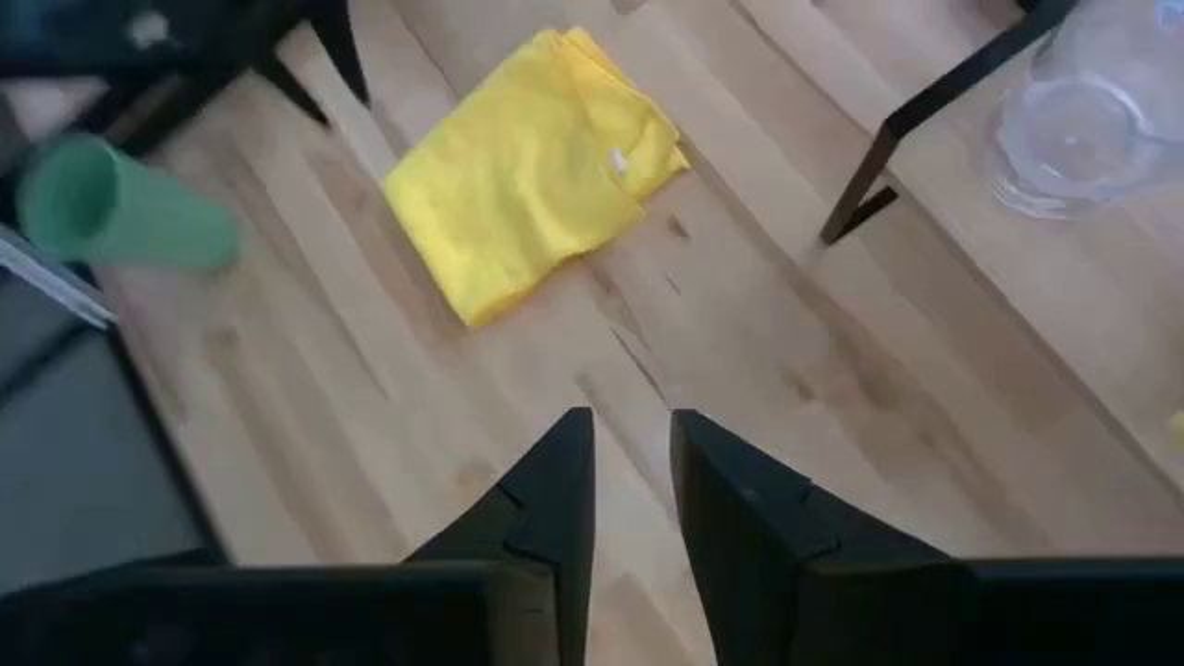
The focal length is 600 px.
> From where this photo was taken, how far away is the green cup at <80, 185>, in centimetres? Format: JSON
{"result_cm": 45.0}
> How broad is the cloth at <520, 185>, in centimetres? Format: JSON
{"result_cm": 21.2}
